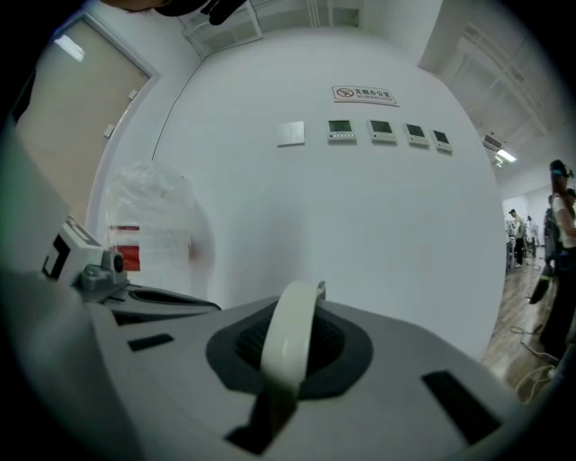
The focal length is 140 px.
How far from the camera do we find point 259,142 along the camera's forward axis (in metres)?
0.391

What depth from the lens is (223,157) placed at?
16.26 inches

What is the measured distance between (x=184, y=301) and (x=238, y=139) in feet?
1.662

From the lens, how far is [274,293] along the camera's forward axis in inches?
13.33

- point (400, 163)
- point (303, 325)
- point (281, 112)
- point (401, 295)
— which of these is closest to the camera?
point (303, 325)

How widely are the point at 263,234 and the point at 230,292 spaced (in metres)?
0.201

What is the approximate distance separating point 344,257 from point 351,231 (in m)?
0.065

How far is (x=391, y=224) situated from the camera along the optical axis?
301 mm

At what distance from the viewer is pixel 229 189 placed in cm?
39.4

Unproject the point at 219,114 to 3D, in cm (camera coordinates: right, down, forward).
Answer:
(-31.6, -51.1, 45.0)

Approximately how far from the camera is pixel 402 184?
11.86 inches

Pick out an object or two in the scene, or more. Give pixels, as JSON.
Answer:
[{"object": "white band", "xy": [292, 346]}]

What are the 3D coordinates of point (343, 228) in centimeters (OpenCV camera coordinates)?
(13.1, -0.5, 32.4)

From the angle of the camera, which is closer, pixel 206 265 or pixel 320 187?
pixel 320 187

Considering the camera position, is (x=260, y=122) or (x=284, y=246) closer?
(x=284, y=246)

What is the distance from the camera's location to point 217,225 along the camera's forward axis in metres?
0.390

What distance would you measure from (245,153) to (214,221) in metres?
0.240

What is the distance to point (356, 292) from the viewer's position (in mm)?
303
